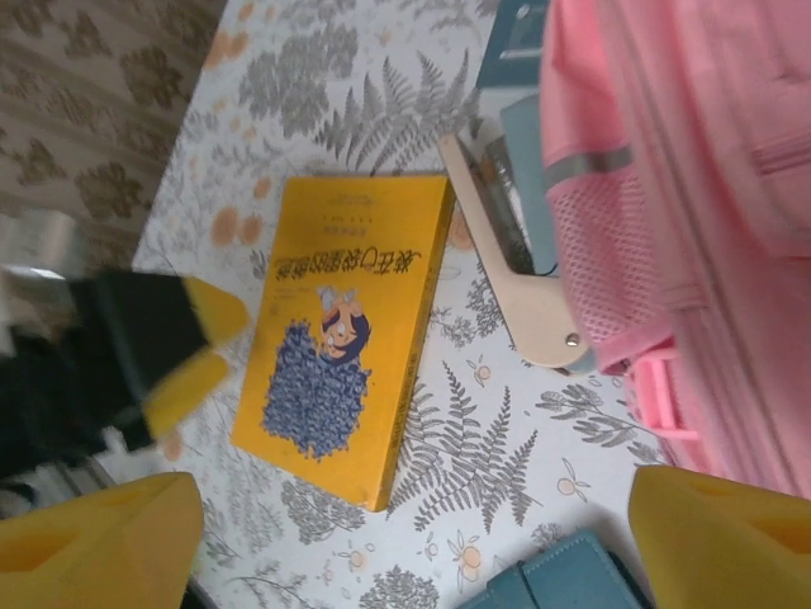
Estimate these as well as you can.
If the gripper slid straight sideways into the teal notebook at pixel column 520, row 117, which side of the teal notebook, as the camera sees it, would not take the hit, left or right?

right

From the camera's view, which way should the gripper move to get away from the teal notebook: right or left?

left

